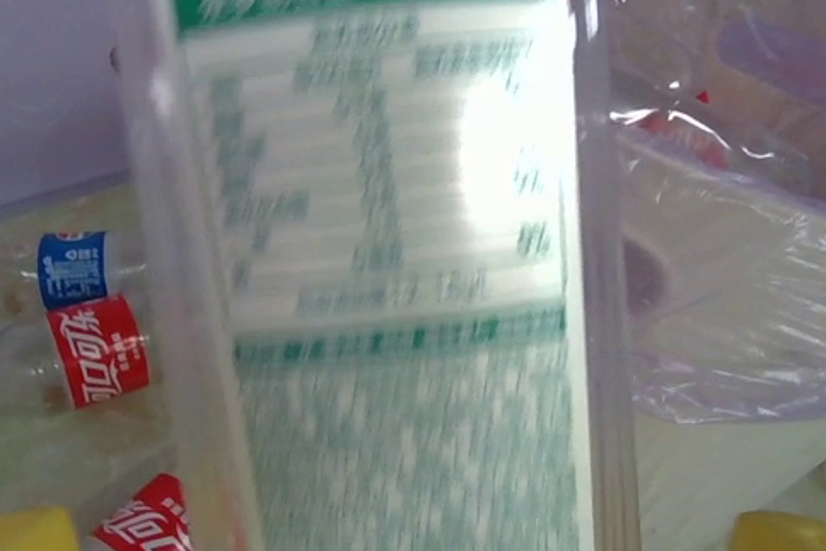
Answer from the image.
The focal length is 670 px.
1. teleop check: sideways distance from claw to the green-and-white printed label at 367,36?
left: 4 mm
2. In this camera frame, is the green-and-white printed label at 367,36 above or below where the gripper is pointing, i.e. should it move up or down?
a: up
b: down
a
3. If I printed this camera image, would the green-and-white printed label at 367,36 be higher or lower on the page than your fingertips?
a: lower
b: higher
b
